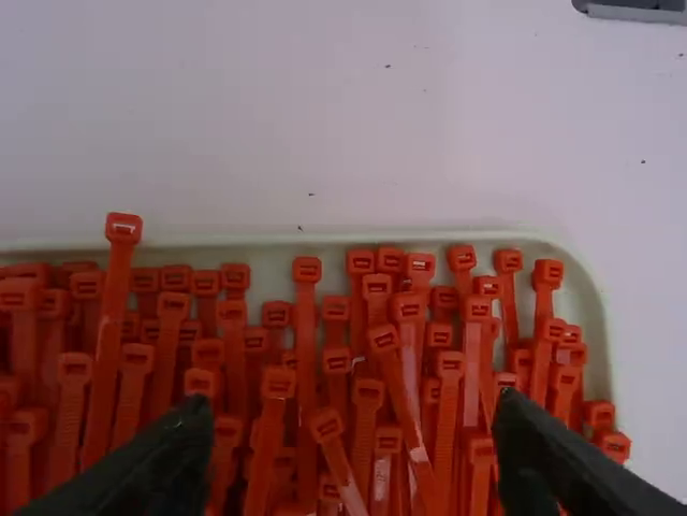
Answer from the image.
Q1. How far do I shift left or right to line up with the heaped tray at [271, 255]?
A1. left: 0.03 metres

Q2. Tell me whether the hand should shift up or down, as the wrist camera sees it, to point at the heaped tray at [271, 255].
A2. up

Q3. Which side would I find the strip at [75, 366] on relative to my fingers, left or right?
A3. left

Q4. How far ahead, along the approach direction, is the strip at [75, 366] from the gripper fingers?
A4. 0.02 metres

Q5. Report the distance the heaped tray at [271, 255] lies ahead of the fingertips along the gripper's heading.
A5. 0.06 metres

